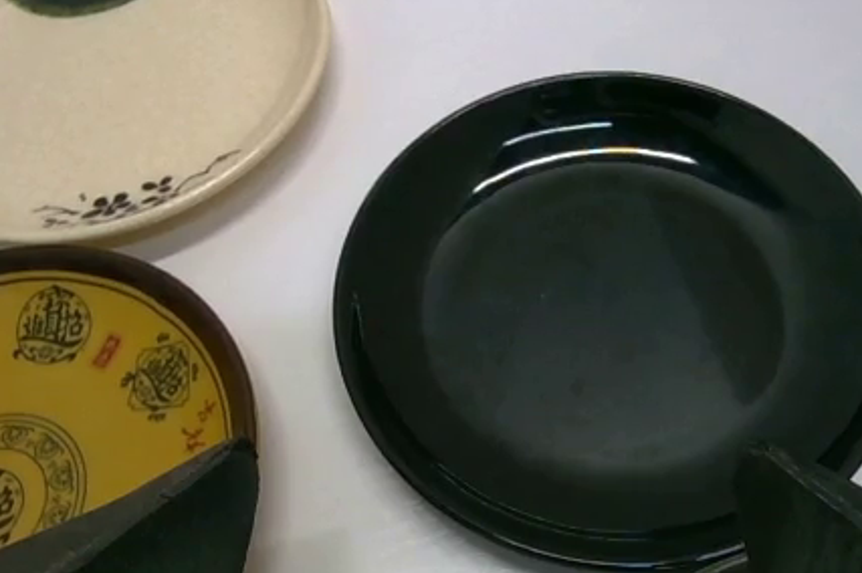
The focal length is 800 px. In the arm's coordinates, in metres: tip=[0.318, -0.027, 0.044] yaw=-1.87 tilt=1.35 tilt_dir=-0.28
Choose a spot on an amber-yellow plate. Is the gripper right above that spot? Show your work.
Amber-yellow plate: at (33, 384)
Going straight down, the gripper lands at: (511, 525)
Gap right in the image ≈ -0.134 m
Gap up in the image ≈ 0.044 m
Image right, in the arm's axes = (cos(yaw), sin(yaw)) = (cos(-1.87), sin(-1.87)) = (-0.295, -0.956)
Image up, in the arm's axes = (-sin(yaw), cos(yaw)) = (0.956, -0.295)
Move = gap right × image right + gap up × image up = -0.134 × (-0.295, -0.956) + 0.044 × (0.956, -0.295) = (0.082, 0.115) m
Goal = tip + move = (0.318, -0.027) + (0.082, 0.115) = (0.400, 0.088) m
Distance to move = √(0.082² + 0.115²) = 0.141 m
Lined up (within 0.02 m)? 0.141 ≥ 0.02, so no
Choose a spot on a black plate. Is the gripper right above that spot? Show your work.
Black plate: at (610, 283)
Going straight down, the gripper lands at: (511, 525)
Gap right in the image ≈ 0.029 m
Gap up in the image ≈ 0.073 m
Image right, in the arm's axes = (cos(yaw), sin(yaw)) = (cos(-1.87), sin(-1.87)) = (-0.295, -0.956)
Image up, in the arm's axes = (-sin(yaw), cos(yaw)) = (0.956, -0.295)
Move = gap right × image right + gap up × image up = 0.029 × (-0.295, -0.956) + 0.073 × (0.956, -0.295) = (0.061, -0.049) m
Goal = tip + move = (0.318, -0.027) + (0.061, -0.049) = (0.379, -0.076) m
Distance to move = √(0.061² + (-0.049)²) = 0.078 m
Lined up (within 0.02 m)? 0.078 ≥ 0.02, so no
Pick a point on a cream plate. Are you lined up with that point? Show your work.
Cream plate: at (114, 57)
Going straight down, the gripper lands at: (511, 525)
Gap right in the image ≈ -0.141 m
Gap up in the image ≈ 0.173 m
Image right, in the arm's axes = (cos(yaw), sin(yaw)) = (cos(-1.87), sin(-1.87)) = (-0.295, -0.956)
Image up, in the arm's axes = (-sin(yaw), cos(yaw)) = (0.956, -0.295)
Move = gap right × image right + gap up × image up = -0.141 × (-0.295, -0.956) + 0.173 × (0.956, -0.295) = (0.207, 0.084) m
Goal = tip + move = (0.318, -0.027) + (0.207, 0.084) = (0.525, 0.057) m
Distance to move = √(0.207² + 0.084²) = 0.223 m
Lined up (within 0.02 m)? 0.223 ≥ 0.02, so no
